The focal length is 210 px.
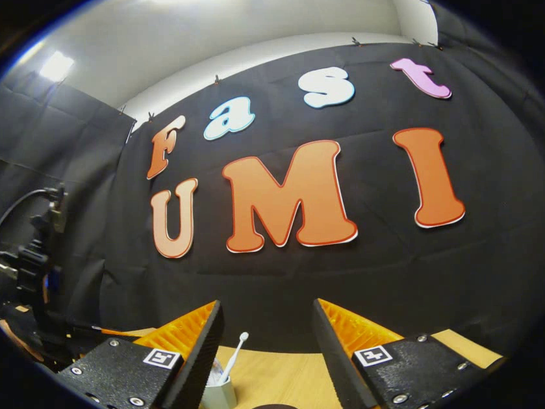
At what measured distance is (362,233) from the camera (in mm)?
457

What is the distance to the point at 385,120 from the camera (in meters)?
0.482

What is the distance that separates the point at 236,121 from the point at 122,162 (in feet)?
2.425

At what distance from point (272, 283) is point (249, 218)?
211 mm

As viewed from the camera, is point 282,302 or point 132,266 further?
point 132,266

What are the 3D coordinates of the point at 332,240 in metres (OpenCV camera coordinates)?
(0.145, 0.097, 0.477)

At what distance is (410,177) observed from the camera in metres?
0.431

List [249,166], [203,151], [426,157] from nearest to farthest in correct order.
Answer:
[426,157] < [249,166] < [203,151]

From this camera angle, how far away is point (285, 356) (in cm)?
44.4

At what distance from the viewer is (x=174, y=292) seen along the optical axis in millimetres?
643

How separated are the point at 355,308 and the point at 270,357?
0.296 meters

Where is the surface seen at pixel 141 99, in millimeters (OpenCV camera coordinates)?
(-1155, -1090, 1377)

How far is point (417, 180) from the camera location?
0.422m

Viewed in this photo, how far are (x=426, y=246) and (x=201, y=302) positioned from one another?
681 millimetres

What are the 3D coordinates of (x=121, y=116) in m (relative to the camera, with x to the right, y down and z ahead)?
(-0.959, -0.657, 0.961)

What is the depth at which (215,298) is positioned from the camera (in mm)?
572

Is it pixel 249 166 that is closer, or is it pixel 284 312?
pixel 284 312

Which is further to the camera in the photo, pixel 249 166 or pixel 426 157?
pixel 249 166

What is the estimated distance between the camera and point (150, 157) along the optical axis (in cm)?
92.7

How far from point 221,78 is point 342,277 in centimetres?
123.0

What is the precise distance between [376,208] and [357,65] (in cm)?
59.9

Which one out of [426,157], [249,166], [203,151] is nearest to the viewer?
[426,157]

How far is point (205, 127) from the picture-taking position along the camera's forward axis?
779 millimetres
